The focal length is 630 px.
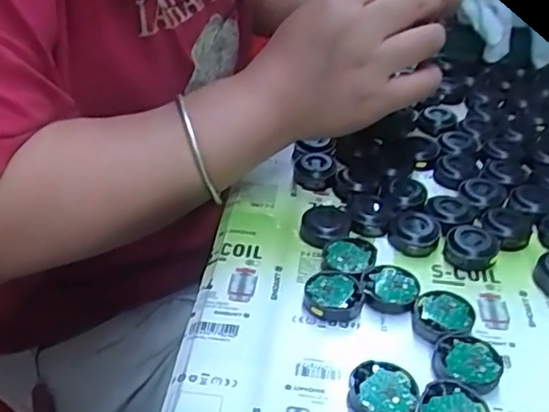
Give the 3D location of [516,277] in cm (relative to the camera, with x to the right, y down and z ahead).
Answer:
(13.8, 4.0, 36.0)

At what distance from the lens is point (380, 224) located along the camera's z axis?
38.4 centimetres

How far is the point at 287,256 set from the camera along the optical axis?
0.370 metres

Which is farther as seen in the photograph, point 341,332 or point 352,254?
point 352,254

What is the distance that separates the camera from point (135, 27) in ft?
1.438

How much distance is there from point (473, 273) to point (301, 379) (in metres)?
0.125

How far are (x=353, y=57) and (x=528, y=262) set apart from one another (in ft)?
0.522

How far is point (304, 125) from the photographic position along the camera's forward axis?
1.276ft

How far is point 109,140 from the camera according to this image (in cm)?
37.0

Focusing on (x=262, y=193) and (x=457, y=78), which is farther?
(x=457, y=78)

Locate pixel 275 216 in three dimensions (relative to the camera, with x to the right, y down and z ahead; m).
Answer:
(0.000, 0.007, 0.403)

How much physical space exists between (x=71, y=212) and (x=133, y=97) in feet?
0.478

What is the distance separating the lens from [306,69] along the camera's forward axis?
362 mm

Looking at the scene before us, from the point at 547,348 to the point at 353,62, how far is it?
0.631 ft

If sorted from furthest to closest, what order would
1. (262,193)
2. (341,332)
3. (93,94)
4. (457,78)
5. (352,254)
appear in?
(457,78) > (93,94) > (262,193) > (352,254) > (341,332)

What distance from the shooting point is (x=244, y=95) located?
36.8 cm

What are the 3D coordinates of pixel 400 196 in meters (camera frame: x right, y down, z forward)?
(0.080, -0.006, 0.400)

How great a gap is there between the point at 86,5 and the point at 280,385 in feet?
0.919

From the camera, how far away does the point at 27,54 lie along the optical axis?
1.140 ft

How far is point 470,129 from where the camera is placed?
47.6 cm

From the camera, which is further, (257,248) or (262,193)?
(262,193)

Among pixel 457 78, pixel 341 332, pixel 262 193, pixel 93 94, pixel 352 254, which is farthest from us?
pixel 457 78

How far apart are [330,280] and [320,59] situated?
5.02 inches
